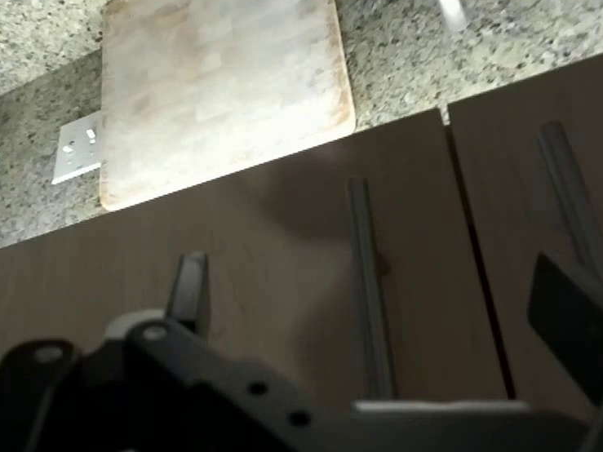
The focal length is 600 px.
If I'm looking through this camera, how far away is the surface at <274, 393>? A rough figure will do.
91 millimetres.
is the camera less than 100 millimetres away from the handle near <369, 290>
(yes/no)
No.
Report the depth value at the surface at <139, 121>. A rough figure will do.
850 millimetres.
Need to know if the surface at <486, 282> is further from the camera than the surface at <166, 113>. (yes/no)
No.
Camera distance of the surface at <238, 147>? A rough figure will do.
761 millimetres.
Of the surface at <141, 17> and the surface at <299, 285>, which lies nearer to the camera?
The surface at <299, 285>.
